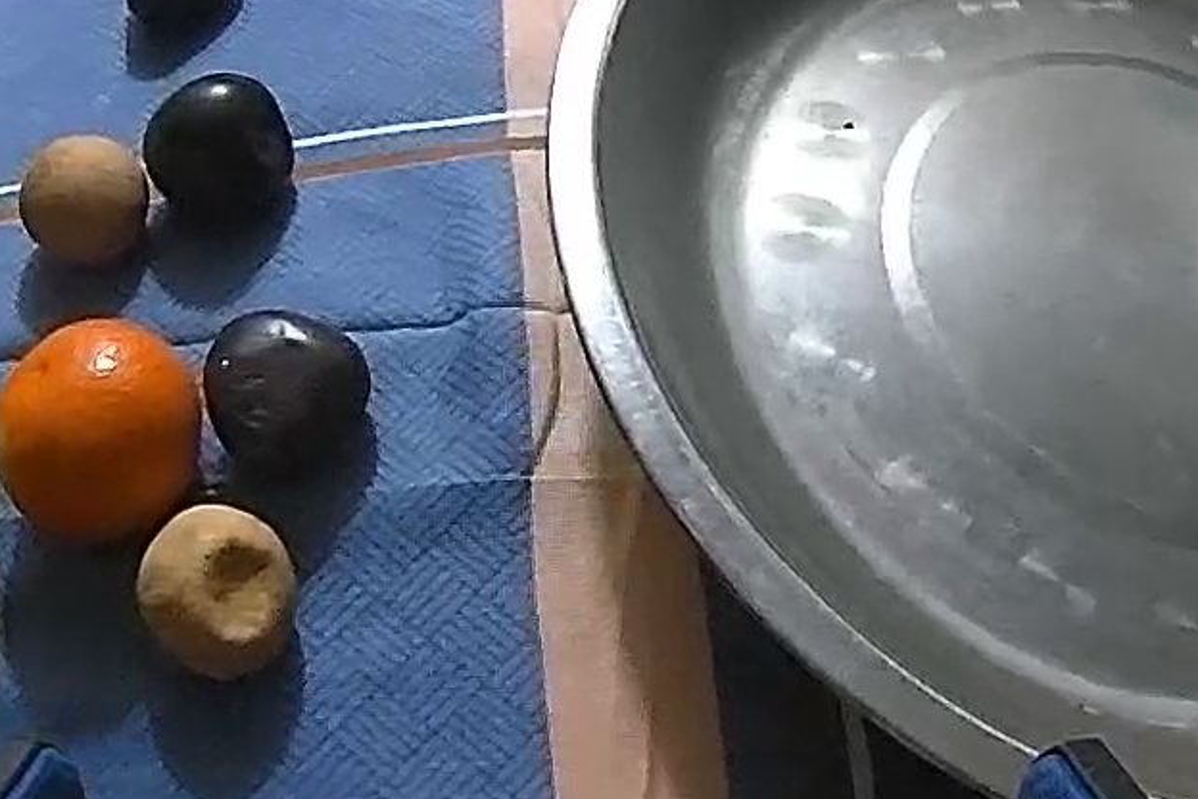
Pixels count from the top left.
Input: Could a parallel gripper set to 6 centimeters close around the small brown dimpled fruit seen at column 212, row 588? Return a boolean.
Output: True
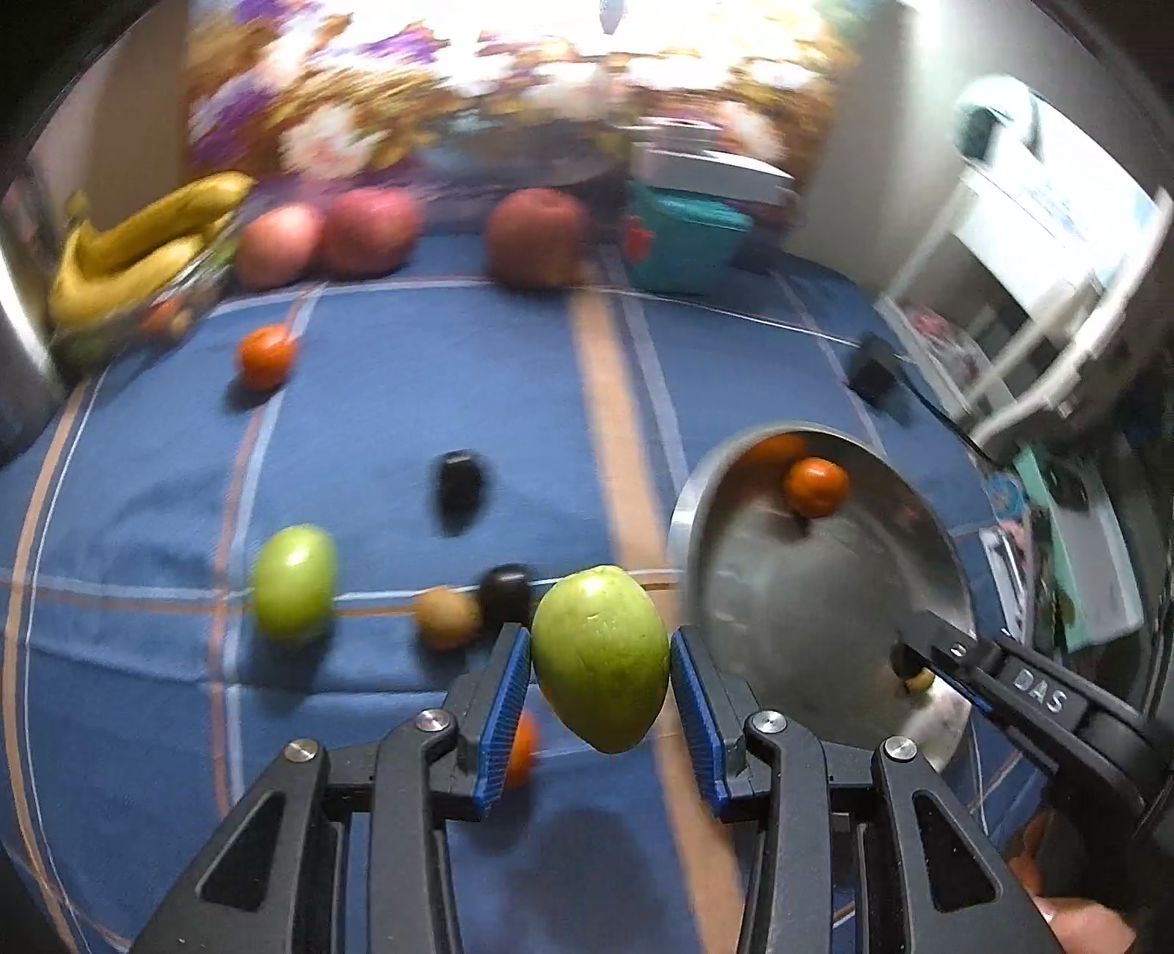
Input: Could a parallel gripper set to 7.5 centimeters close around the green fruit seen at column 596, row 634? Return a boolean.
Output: True
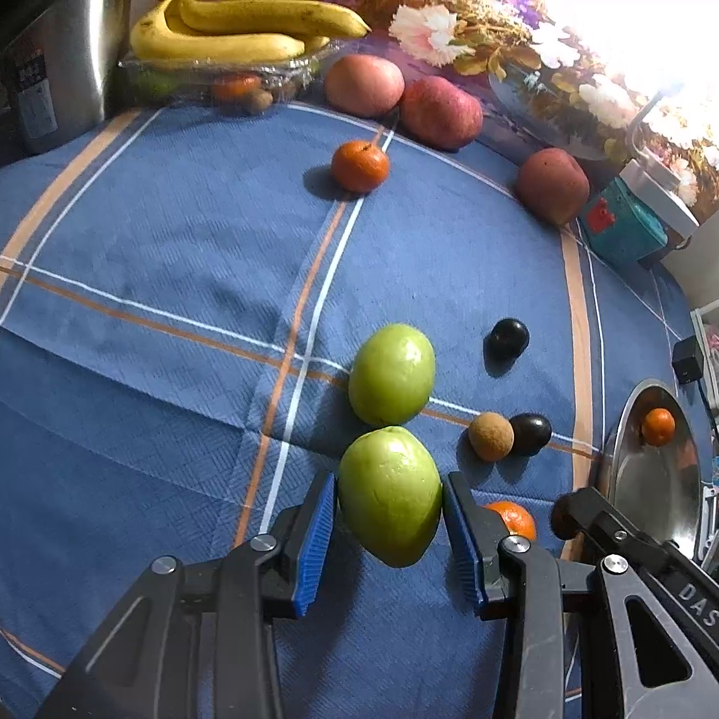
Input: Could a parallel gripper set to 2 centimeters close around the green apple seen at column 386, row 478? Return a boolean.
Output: False
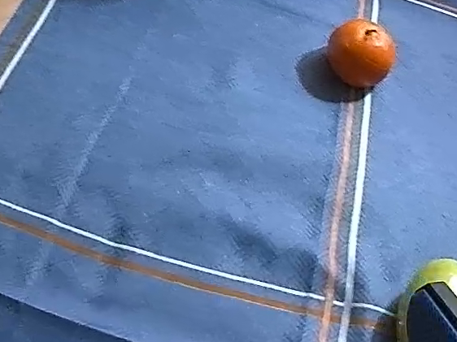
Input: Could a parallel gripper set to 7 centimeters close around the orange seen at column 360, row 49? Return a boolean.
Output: True
